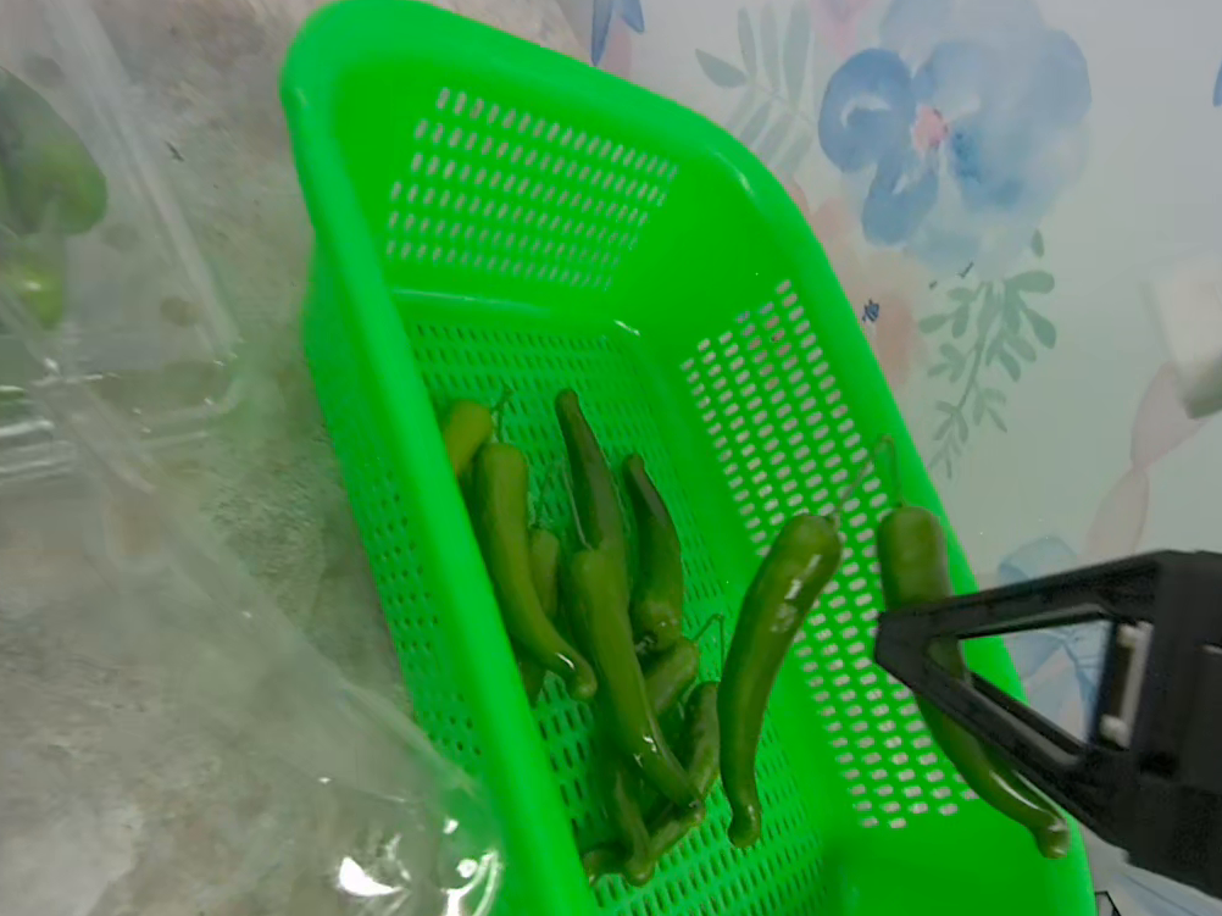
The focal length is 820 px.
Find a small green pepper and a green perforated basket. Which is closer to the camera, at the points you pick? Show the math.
Small green pepper: at (501, 476), depth: about 30.3 cm
Green perforated basket: at (559, 237), depth: about 37.0 cm
Compare the depths: 30.3 < 37.0
Closer to the camera: small green pepper
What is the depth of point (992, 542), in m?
0.522
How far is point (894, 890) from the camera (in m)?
0.373
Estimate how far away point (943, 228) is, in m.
0.487
